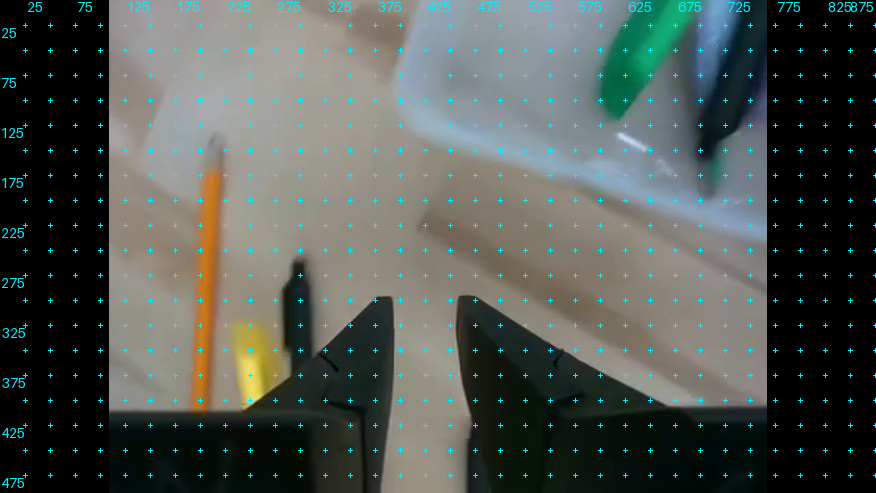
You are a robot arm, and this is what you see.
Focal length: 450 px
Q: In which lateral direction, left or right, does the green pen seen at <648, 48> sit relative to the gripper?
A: Aligning the TCP with the green pen seen at <648, 48> requires a shift to the right.
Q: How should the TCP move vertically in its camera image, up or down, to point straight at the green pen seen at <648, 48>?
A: To line up on the green pen seen at <648, 48>, the camera view shows the gripper should go up.
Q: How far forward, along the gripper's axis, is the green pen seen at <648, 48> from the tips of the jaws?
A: The approach depth from the fingertips to the green pen seen at <648, 48> is about 5.2 cm.
